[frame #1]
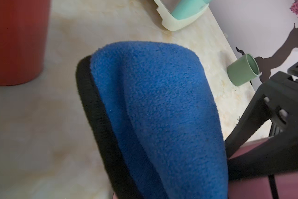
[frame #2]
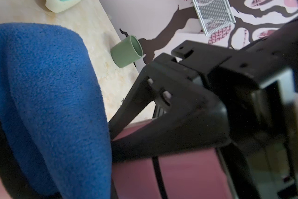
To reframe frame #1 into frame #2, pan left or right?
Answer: Right
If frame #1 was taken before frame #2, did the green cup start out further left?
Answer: No
